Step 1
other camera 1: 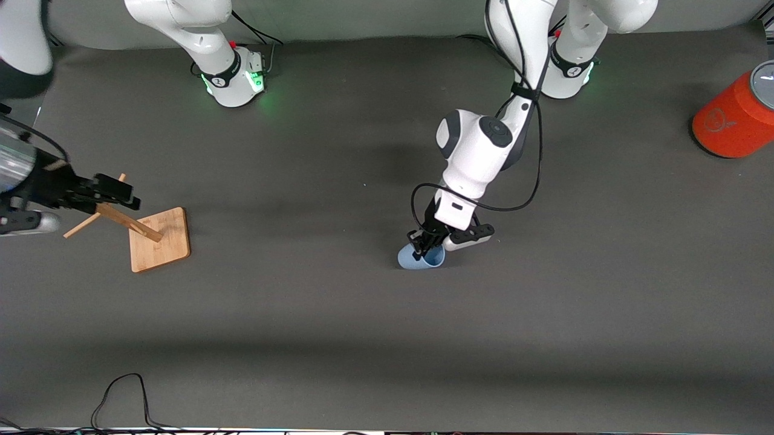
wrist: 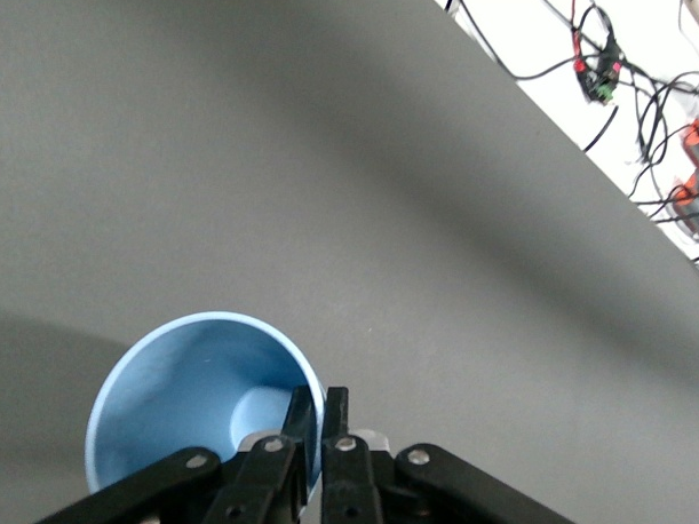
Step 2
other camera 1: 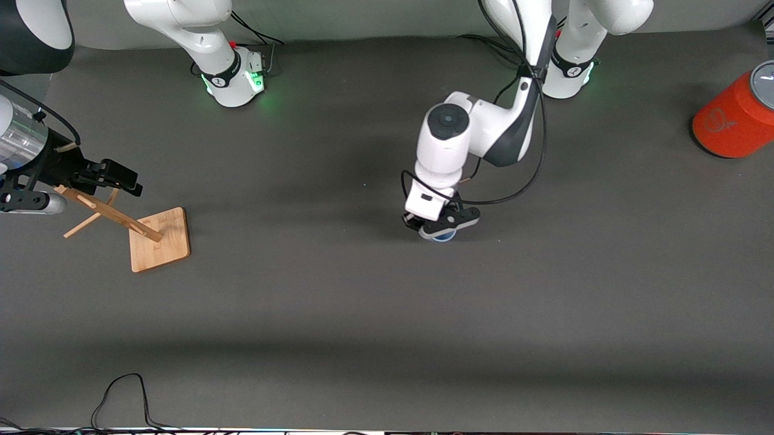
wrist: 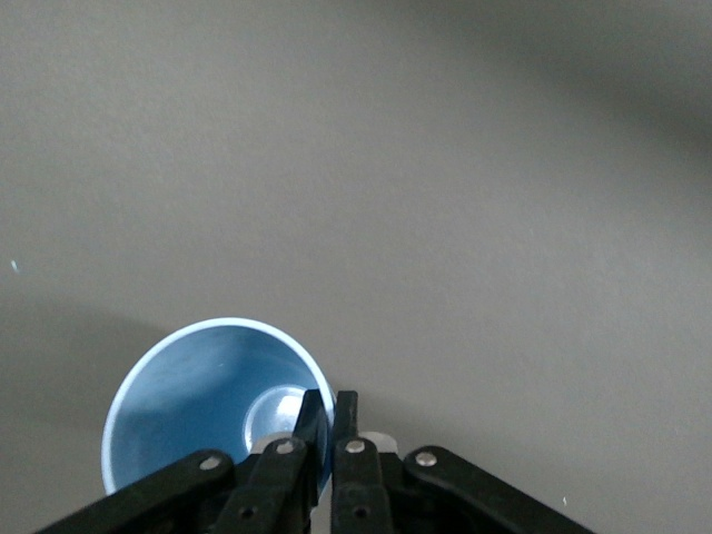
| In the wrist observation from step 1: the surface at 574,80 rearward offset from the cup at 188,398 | 37 cm |
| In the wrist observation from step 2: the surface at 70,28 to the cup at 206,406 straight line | 28 cm |
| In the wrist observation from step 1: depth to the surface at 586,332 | 51 cm |
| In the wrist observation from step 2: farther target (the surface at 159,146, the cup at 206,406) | the surface at 159,146 |
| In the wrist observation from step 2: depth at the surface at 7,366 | 28 cm |
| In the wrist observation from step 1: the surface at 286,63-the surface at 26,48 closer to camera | the surface at 26,48 |
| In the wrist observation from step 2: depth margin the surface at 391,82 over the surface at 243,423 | 11 cm |
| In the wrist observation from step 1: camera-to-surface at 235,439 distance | 22 cm |
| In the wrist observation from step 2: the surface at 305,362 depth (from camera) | 15 cm |
